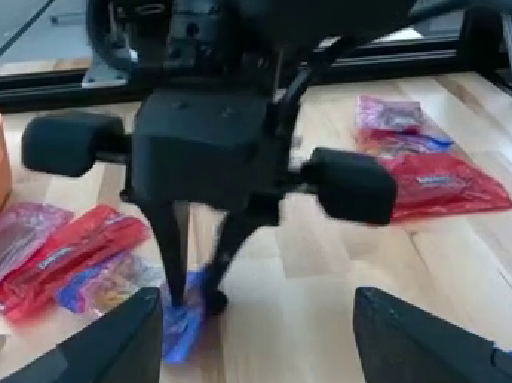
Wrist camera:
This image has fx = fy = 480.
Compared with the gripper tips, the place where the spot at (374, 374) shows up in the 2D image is lower.
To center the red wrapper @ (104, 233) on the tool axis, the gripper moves 3.5 inches to the left and 2.6 inches down.
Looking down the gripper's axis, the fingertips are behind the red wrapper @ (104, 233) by 8.5 inches.
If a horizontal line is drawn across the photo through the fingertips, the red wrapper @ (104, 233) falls above it.
